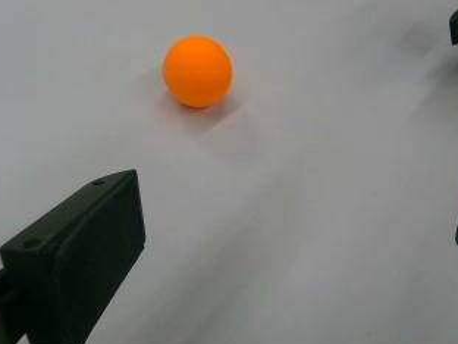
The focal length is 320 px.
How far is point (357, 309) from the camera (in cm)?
15.6
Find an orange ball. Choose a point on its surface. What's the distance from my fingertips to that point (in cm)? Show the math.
Where the fingertips would meet: at (294, 194), depth ≈ 11.2 cm
Orange ball: at (197, 75), depth ≈ 17.6 cm
Ahead = object depth - fingertip depth = 17.6 - 11.2 = 6.4 cm
Right of the fingertips ≈ -4.8 cm
Down from the fingertips ≈ -6.2 cm
Distance = √(ahead² + right² + down²) = √(6.4² + (-4.8)² + (-6.2)²) = 10.1 cm
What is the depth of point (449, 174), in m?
0.21
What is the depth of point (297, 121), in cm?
21.2
